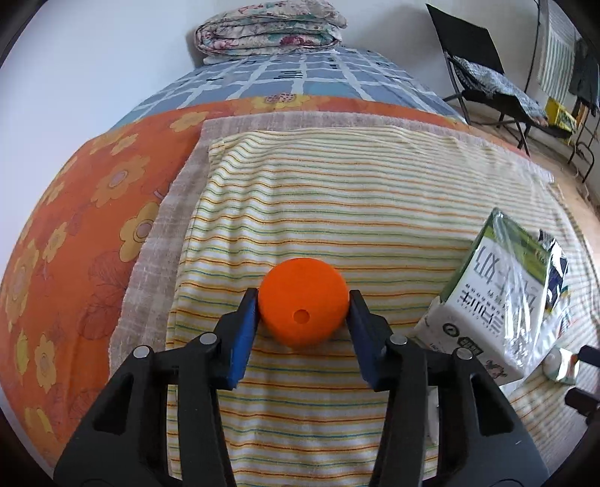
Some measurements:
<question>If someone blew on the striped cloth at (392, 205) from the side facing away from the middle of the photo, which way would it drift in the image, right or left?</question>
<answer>left</answer>
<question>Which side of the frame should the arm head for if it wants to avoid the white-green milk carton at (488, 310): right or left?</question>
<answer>left</answer>
